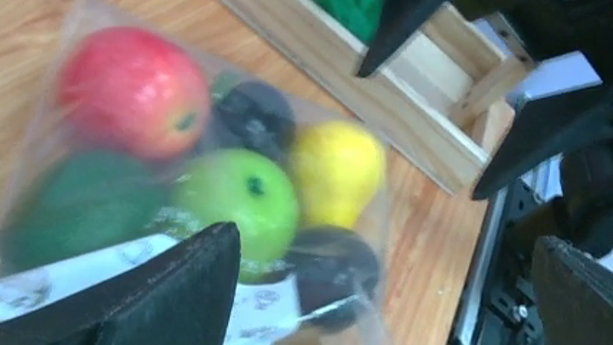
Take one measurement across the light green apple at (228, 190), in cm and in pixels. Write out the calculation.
Actual size ≈ 7.1 cm
Endpoints: (197, 158), (286, 249)
Apparent size = √((286 − 197)² + (249 − 158)²) = 127 px
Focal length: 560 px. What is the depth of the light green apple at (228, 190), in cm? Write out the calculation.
Depth = focal length × actual size ÷ apparent size = 560 × 7.1 ÷ 127 = 31.3 cm
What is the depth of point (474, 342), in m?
0.460
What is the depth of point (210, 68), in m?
0.343
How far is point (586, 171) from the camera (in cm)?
48.9
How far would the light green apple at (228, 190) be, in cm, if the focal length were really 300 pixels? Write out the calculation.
Depth = focal length × actual size ÷ apparent size = 300 × 7.1 ÷ 127 = 16.8 cm
